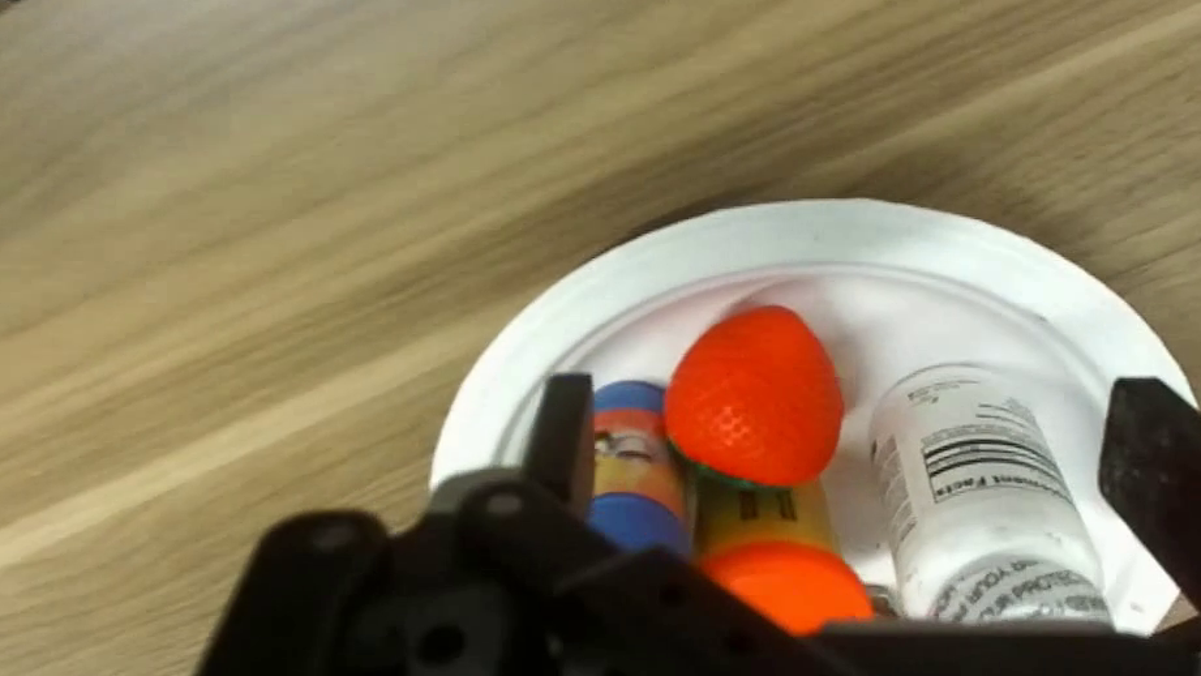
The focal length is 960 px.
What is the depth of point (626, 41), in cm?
22.6
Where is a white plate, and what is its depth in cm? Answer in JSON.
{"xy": [925, 289], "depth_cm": 25.0}
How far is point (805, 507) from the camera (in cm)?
25.7
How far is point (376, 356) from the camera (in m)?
0.272
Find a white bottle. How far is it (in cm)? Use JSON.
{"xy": [995, 556], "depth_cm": 20.4}
